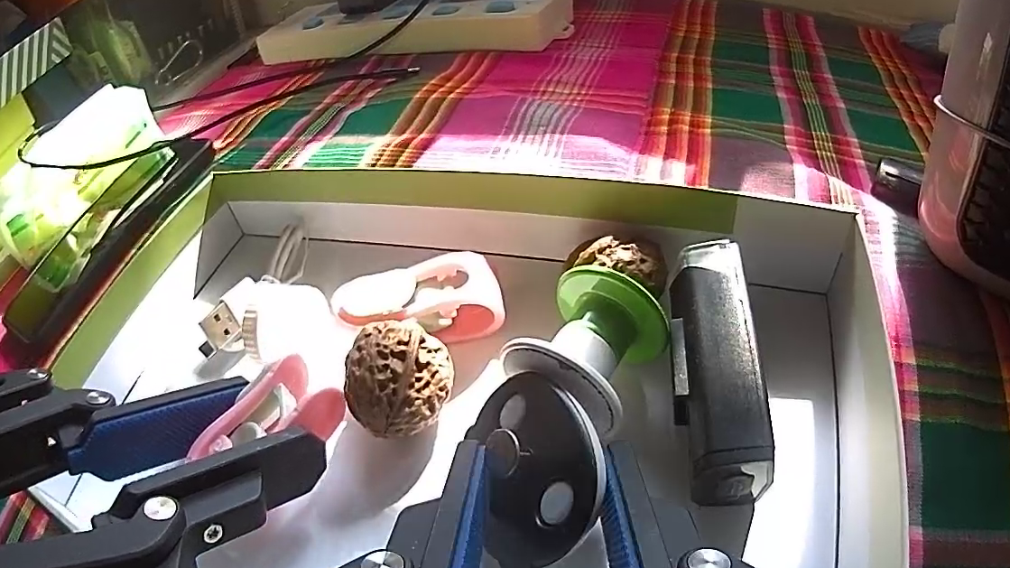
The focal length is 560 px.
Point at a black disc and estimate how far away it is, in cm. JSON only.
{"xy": [542, 479], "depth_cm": 11.2}
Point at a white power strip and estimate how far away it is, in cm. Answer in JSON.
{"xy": [421, 29], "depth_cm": 33.1}
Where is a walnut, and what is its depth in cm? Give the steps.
Location: (396, 377)
Edge pixels: (399, 321), (399, 437)
Apparent span = 437 − 321 = 116 px
Actual span ≈ 3.0 cm
Depth = focal length × actual span ÷ apparent span = 560 × 3.0 ÷ 116 = 14.5 cm
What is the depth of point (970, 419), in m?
0.129
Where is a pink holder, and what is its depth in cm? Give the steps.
Location: (423, 295)
Edge pixels: (349, 325), (499, 285)
Apparent span = √((499 − 349)² + (325 − 285)²) = 155 px
Actual span ≈ 4.5 cm
Depth = focal length × actual span ÷ apparent span = 560 × 4.5 ÷ 155 = 16.3 cm
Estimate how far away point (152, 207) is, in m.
0.245
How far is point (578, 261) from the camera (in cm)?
15.4
